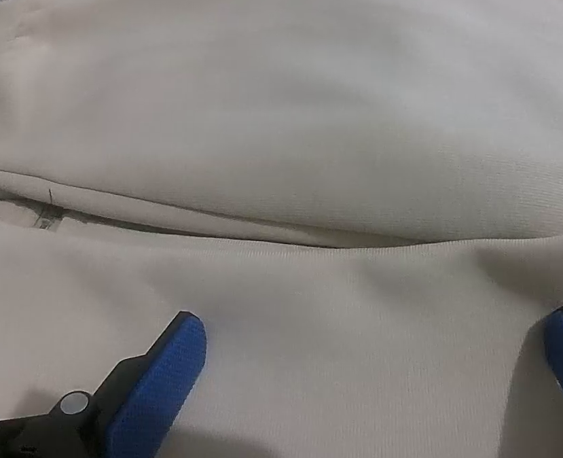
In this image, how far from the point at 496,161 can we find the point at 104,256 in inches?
4.97

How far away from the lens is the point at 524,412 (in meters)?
0.088

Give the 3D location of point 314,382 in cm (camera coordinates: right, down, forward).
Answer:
(0.7, 4.1, 10.6)

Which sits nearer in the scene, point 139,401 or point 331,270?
point 139,401

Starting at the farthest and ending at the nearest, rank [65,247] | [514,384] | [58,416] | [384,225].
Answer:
[65,247] → [384,225] → [514,384] → [58,416]

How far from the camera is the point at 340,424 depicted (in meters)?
0.099

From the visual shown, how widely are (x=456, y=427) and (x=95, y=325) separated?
0.112m

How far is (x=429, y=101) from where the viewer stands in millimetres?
121

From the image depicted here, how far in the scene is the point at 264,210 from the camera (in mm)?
125

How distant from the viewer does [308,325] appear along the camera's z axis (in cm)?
11.3

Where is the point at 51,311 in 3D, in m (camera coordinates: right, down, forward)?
(-0.083, 0.030, 0.131)

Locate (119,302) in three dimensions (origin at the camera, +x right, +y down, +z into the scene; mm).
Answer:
(-53, 24, 128)

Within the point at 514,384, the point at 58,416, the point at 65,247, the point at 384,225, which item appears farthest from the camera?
the point at 65,247

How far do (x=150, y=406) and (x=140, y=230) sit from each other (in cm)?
7.1

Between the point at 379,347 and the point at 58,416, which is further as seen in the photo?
the point at 379,347

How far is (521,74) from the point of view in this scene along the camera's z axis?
0.121 metres

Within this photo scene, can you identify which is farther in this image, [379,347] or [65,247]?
[65,247]

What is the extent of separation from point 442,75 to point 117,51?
16.6 cm

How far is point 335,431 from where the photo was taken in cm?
9.9

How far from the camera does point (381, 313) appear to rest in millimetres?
109

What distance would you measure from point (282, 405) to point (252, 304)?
3.0 cm

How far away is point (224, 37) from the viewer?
178 millimetres

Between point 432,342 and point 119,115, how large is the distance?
0.493ft
